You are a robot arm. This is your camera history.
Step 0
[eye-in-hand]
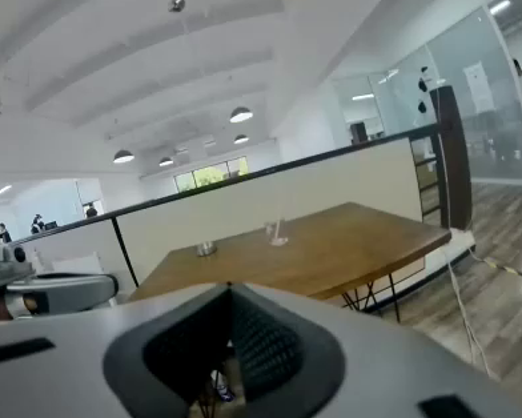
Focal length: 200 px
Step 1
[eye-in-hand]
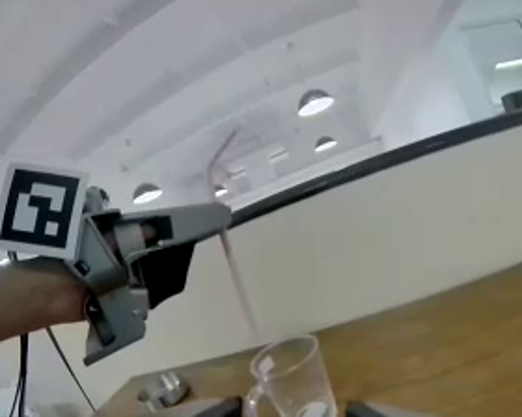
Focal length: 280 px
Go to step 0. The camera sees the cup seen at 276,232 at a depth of 76.4 centimeters.
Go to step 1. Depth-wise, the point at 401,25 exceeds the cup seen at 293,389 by 259.5 centimeters.
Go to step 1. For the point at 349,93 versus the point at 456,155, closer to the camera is the point at 456,155.
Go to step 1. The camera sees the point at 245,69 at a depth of 424.0 centimeters.
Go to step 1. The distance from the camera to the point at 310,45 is 411.9 centimeters.
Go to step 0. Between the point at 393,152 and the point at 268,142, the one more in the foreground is the point at 393,152.
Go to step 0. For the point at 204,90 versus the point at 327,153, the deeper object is the point at 204,90.
